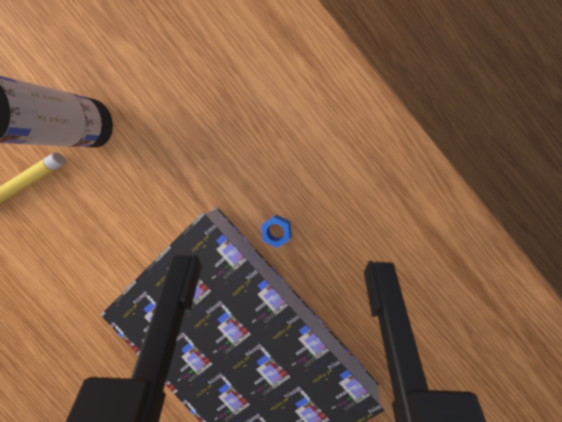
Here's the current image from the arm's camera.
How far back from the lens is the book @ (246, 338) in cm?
26.4 centimeters
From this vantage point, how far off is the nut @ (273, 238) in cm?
26.7 centimeters
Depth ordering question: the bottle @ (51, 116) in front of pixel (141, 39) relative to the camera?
yes
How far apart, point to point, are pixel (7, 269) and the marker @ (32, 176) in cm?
14.0 centimeters
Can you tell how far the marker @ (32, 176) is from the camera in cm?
29.5 centimeters
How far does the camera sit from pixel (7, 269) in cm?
34.3 centimeters
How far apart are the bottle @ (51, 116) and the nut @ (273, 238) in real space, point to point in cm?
20.7 centimeters
